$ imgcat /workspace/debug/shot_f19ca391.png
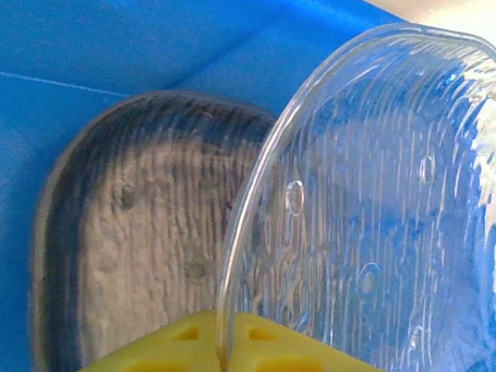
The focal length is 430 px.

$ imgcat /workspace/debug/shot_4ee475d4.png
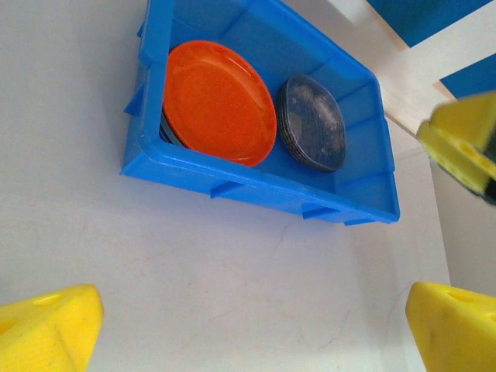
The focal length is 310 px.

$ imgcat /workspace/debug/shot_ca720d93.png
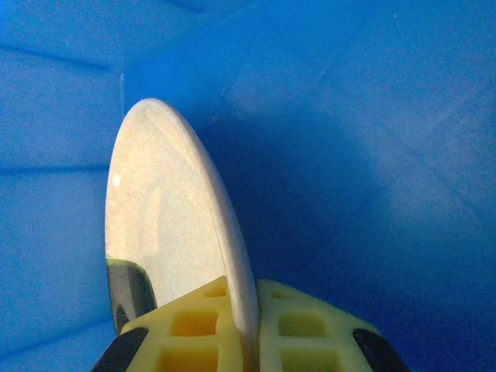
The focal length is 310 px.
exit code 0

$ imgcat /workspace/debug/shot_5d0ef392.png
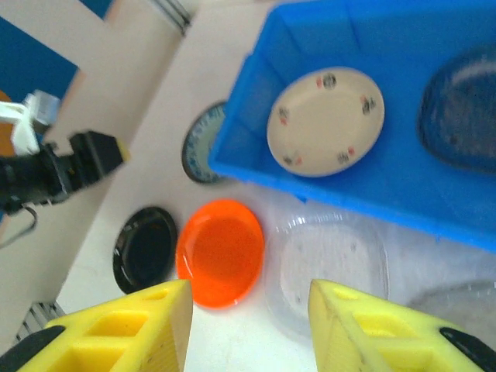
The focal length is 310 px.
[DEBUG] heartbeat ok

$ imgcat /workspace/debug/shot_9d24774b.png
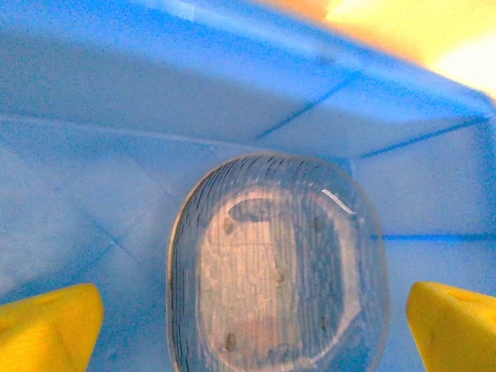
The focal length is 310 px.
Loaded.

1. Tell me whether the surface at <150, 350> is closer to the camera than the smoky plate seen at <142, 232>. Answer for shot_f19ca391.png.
Yep
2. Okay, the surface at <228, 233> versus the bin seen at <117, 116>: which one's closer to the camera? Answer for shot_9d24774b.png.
The bin seen at <117, 116>
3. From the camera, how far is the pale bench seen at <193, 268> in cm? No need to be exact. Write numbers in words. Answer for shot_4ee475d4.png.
Thirty-one centimetres
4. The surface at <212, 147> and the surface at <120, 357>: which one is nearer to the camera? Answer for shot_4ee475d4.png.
The surface at <120, 357>
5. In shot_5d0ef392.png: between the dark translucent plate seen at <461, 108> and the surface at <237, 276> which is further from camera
The surface at <237, 276>
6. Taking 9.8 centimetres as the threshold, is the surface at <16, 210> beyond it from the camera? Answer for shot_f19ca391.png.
Yep
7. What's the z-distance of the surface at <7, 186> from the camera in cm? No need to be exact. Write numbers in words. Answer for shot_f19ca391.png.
Fifteen centimetres
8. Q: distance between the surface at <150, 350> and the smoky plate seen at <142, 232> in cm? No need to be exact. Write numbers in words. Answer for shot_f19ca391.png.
Ten centimetres
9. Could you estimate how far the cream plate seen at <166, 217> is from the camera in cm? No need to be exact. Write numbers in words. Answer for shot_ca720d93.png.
Fifteen centimetres
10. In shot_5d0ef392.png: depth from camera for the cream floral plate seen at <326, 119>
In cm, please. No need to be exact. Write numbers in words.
Forty centimetres
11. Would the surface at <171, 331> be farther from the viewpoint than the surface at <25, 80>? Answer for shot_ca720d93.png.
Nope
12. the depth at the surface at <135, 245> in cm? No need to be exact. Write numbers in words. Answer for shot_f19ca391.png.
Seventeen centimetres
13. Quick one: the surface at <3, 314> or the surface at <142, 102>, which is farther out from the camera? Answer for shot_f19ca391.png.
The surface at <142, 102>
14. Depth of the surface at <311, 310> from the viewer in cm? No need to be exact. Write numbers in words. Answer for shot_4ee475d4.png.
Forty centimetres
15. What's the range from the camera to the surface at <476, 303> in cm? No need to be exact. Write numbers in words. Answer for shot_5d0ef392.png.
Twenty-eight centimetres
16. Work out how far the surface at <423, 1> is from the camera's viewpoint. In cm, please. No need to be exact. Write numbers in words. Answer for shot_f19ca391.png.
Thirty-one centimetres
